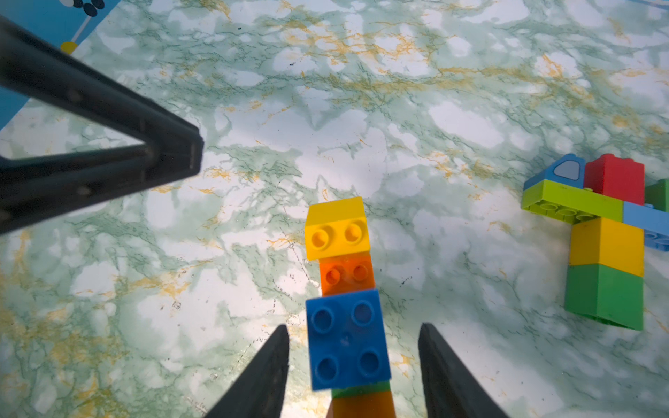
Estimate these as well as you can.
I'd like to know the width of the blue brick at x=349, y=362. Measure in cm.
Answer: That'd be about 3.1 cm.
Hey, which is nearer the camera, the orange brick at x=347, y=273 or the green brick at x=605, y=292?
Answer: The orange brick is in front.
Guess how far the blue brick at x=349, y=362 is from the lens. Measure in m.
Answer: Roughly 0.091 m.
